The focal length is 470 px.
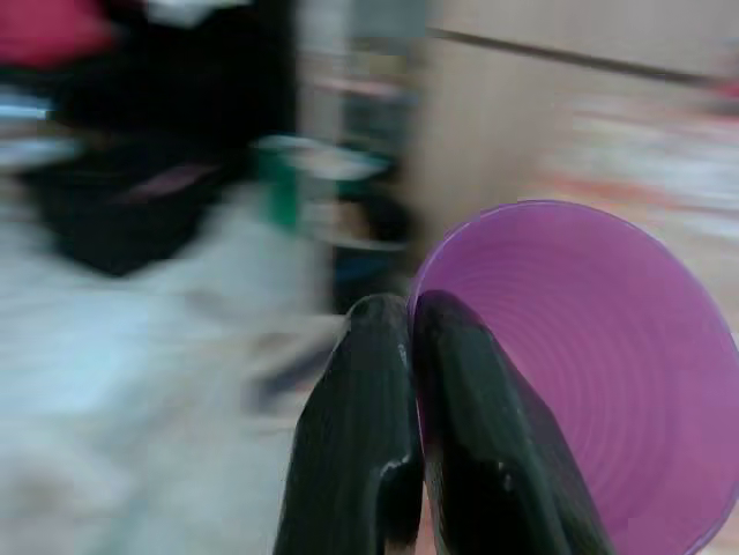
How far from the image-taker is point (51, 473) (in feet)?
2.849

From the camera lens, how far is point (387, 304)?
8.3 cm

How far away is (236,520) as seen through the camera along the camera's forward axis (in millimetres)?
843

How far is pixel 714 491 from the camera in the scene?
0.087 metres

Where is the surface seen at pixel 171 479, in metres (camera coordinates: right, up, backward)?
(-0.382, -0.382, -0.881)

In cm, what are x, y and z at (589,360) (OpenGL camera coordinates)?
(6.1, -2.4, -13.4)

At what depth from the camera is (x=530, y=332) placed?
0.140 meters

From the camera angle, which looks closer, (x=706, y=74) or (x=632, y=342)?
(x=632, y=342)

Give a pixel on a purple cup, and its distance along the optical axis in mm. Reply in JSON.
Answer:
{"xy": [589, 383], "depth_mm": 134}

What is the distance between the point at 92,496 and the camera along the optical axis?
0.849 m

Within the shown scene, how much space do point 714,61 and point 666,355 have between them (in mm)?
1019

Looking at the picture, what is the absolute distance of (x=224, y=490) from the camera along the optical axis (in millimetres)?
877

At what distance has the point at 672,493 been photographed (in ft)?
0.317

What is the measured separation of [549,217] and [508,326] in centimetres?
4.1

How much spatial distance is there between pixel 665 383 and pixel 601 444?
25 millimetres

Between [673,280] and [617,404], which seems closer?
[673,280]

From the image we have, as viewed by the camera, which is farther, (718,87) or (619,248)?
(718,87)

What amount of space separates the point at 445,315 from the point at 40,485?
1.060m
